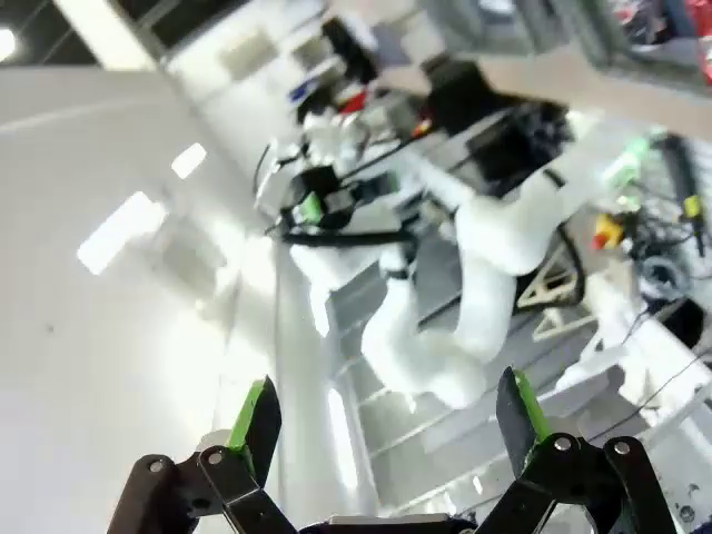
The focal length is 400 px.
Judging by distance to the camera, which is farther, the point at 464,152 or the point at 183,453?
the point at 464,152

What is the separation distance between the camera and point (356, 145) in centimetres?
184.9

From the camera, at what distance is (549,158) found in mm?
2473

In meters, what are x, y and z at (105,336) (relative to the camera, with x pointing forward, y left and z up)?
(1.685, 1.187, -0.280)

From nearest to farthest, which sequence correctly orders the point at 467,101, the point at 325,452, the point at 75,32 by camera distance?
the point at 467,101, the point at 325,452, the point at 75,32

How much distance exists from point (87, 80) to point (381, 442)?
407.0 cm

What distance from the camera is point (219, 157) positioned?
5.08 m

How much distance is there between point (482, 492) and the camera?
260.5cm

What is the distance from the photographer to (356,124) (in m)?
1.90

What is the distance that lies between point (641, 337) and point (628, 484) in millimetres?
1043

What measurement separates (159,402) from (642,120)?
6.783ft

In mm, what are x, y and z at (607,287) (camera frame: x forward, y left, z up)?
(930, -669, -25)

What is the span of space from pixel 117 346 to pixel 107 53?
15.806ft

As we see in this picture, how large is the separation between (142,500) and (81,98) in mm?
3553

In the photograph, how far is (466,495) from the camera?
8.652 ft

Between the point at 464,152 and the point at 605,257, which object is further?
the point at 464,152

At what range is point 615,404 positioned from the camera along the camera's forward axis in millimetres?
2203

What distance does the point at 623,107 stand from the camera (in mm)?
448

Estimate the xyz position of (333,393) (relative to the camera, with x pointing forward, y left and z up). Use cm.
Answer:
(360.4, 18.7, -104.7)

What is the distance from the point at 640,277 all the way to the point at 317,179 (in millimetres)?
943

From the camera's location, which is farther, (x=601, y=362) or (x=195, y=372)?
(x=195, y=372)

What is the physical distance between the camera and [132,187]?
2.66 m

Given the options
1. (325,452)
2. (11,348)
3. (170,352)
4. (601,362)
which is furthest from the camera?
(325,452)
